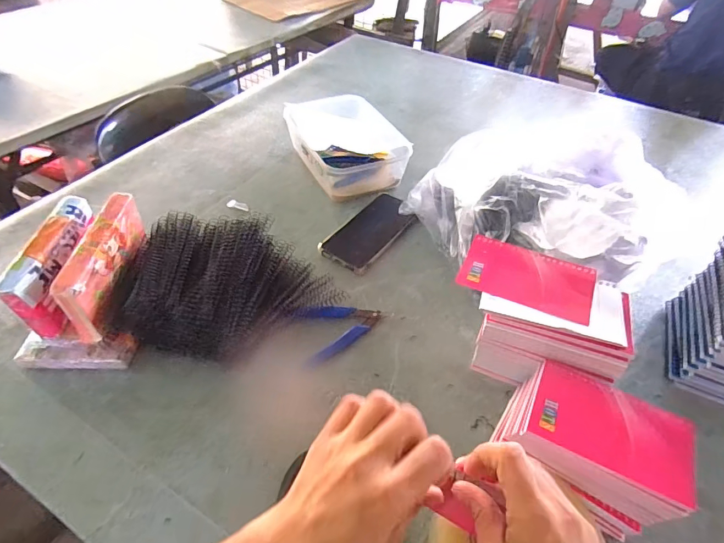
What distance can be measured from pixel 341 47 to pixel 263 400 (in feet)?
3.697

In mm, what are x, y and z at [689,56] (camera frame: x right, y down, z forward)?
(1138, -747, 1481)

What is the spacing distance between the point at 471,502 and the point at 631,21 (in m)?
2.105

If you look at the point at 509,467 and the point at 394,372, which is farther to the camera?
the point at 394,372

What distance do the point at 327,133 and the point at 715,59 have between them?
4.846ft

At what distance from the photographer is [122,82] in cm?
179.2

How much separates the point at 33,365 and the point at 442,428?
457 millimetres

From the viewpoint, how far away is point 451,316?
553 mm

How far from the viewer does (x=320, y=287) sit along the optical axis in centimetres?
56.6

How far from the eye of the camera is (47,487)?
0.406 m

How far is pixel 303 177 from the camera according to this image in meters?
0.769

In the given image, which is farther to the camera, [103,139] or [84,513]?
[103,139]

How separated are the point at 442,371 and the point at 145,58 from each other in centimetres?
205.3

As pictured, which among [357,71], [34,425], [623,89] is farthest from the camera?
[623,89]

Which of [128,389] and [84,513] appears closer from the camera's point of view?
[84,513]

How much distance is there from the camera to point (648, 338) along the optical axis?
52.4 centimetres

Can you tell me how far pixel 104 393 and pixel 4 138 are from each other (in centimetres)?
97.9

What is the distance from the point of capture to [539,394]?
0.394 meters

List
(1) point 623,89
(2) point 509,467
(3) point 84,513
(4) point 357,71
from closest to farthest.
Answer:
1. (2) point 509,467
2. (3) point 84,513
3. (4) point 357,71
4. (1) point 623,89

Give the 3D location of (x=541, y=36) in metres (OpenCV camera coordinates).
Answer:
(0.692, -0.905, 1.643)

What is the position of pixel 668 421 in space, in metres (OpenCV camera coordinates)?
(0.269, 0.132, 0.374)

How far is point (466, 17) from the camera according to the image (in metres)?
2.490

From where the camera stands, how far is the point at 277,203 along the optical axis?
28.24 inches
